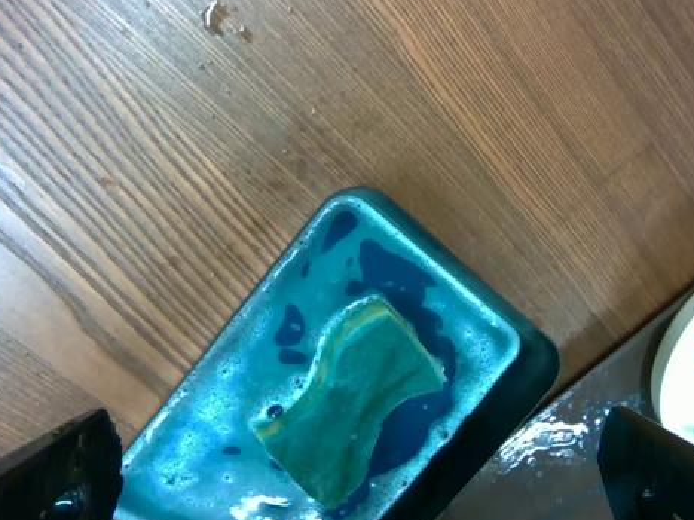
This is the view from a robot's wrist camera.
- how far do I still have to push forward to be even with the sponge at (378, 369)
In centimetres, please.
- 16.8cm
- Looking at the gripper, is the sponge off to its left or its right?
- Right
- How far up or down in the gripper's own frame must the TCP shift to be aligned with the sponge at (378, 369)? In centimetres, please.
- Down 11.6cm
